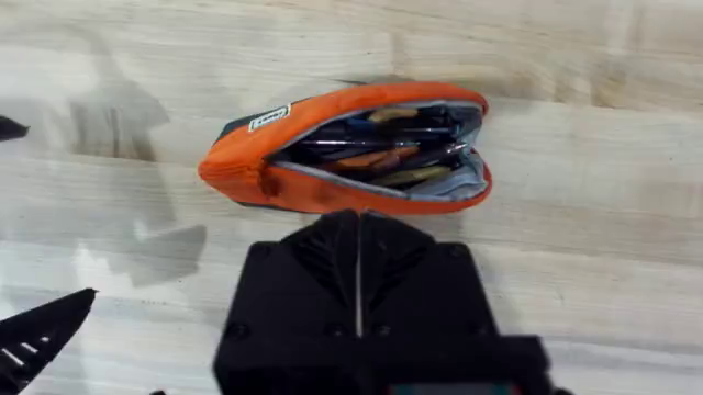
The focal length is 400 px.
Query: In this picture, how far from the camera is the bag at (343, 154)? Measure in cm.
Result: About 33.8 cm from the camera.
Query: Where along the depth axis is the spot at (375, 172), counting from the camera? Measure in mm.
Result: Approximately 330 mm.
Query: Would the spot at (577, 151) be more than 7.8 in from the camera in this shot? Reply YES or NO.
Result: YES.
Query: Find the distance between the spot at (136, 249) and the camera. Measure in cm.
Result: Its depth is about 38.5 cm.
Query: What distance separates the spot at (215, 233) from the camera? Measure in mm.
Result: About 381 mm.
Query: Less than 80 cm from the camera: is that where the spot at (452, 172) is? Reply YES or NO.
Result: YES.
